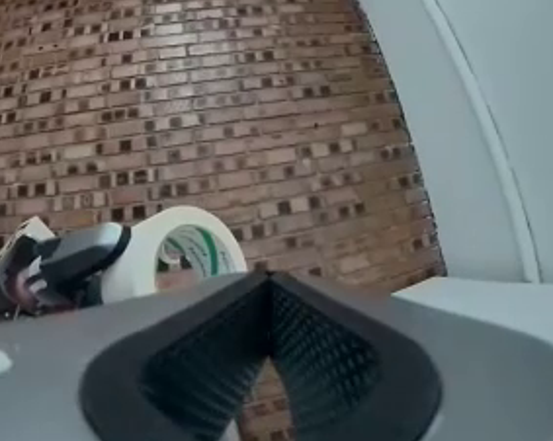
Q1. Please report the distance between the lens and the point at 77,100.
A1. About 91.3 cm

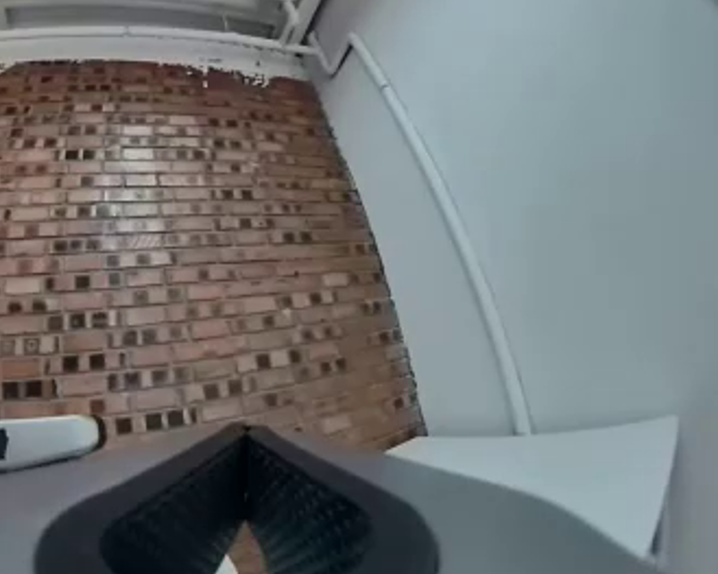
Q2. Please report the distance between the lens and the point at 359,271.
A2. About 128.0 cm

